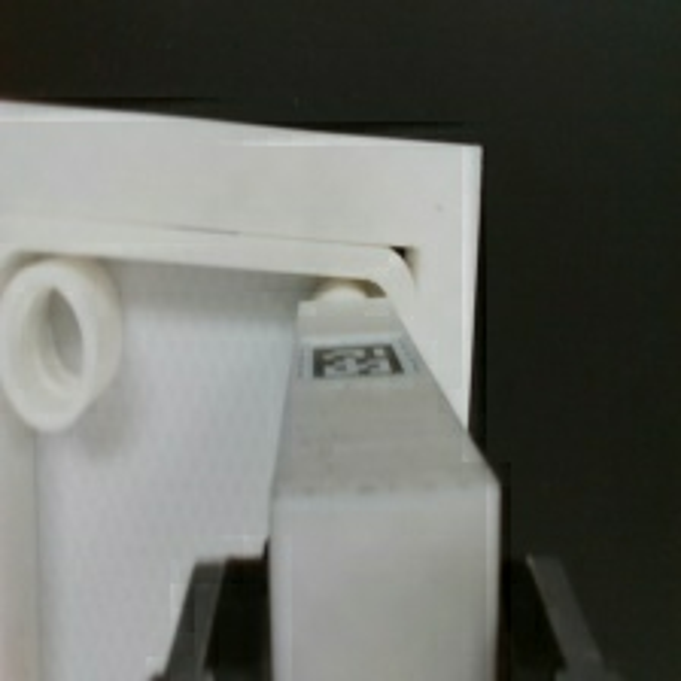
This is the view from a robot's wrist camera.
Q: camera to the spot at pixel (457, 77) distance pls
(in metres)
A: Approximately 0.188 metres.
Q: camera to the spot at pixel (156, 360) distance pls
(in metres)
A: Approximately 0.190 metres.
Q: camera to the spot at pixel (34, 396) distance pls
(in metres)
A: Approximately 0.166 metres.
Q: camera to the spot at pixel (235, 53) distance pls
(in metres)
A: Approximately 0.183 metres.
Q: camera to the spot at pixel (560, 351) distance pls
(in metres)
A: Approximately 0.202 metres.
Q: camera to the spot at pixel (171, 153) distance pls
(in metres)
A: Approximately 0.159 metres.
